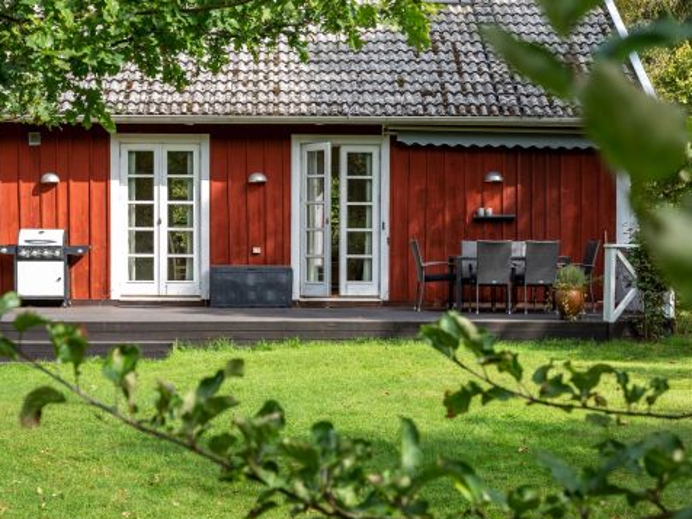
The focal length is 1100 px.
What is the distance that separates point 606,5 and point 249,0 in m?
12.0

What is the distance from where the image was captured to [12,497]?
18.7 ft

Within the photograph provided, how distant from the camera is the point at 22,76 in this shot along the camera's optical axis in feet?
18.3

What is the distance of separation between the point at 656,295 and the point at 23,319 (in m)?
11.8

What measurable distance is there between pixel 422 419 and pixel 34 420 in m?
6.73

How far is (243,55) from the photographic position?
15787mm

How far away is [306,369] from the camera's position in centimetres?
1025

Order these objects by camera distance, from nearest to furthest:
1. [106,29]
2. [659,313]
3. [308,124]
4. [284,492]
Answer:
[284,492] < [106,29] < [659,313] < [308,124]

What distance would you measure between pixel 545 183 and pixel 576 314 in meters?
2.79

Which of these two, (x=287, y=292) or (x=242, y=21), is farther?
(x=287, y=292)

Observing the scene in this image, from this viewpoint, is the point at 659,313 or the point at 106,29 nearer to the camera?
the point at 106,29

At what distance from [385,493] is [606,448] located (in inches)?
12.3

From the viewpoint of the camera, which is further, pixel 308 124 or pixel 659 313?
pixel 308 124

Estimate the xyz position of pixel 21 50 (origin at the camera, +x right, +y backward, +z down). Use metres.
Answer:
(-1.57, -5.28, -1.01)

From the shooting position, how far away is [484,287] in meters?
14.6

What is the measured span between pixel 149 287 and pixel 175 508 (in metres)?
9.50

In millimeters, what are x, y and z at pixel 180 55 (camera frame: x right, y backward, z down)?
(-2254, -15020, -2780)

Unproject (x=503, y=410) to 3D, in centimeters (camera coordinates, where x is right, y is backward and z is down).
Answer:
(119, -836, 114)

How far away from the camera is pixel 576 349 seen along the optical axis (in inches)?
465

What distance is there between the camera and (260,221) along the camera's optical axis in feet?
48.5

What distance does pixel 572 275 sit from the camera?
1281cm

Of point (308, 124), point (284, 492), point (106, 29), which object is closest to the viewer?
point (284, 492)

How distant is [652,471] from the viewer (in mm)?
1183
